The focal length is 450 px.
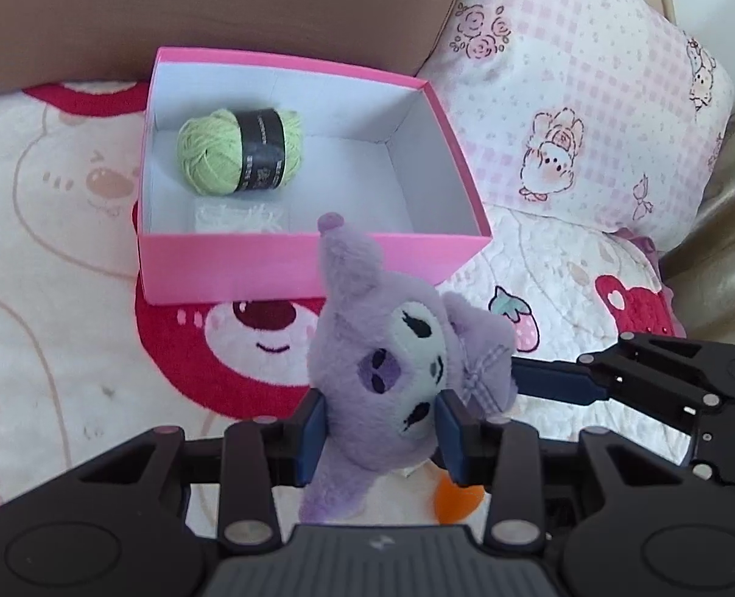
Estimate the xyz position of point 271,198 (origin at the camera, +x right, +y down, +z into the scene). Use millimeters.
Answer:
(-95, -98, 433)

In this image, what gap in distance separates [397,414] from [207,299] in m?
0.261

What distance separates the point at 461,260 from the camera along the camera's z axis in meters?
0.403

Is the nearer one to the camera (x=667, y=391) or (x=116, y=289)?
(x=667, y=391)

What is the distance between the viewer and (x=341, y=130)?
1.623 ft

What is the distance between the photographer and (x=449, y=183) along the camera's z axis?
1.418 feet

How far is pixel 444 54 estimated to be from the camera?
1.614 ft

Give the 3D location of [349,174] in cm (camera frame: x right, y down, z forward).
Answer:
(-2.0, -13.6, 48.9)

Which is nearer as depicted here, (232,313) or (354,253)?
(354,253)

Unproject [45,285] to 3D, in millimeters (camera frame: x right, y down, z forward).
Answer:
(-266, -10, 308)

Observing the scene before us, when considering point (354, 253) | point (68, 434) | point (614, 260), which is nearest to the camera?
point (354, 253)

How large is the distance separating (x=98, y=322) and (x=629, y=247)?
0.734 meters

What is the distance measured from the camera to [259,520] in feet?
0.213

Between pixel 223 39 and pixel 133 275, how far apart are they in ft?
0.860

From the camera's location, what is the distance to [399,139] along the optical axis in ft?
1.666

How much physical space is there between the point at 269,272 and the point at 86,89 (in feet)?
1.064

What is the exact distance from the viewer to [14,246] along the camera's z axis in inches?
12.06

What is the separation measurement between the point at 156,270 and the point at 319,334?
0.647 feet

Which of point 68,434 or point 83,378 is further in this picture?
point 83,378

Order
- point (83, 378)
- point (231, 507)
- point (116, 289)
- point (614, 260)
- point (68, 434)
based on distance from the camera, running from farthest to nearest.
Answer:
point (614, 260)
point (116, 289)
point (83, 378)
point (68, 434)
point (231, 507)

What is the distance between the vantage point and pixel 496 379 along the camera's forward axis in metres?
0.180

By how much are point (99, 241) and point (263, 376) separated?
18.9 centimetres

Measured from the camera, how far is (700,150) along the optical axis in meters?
0.613
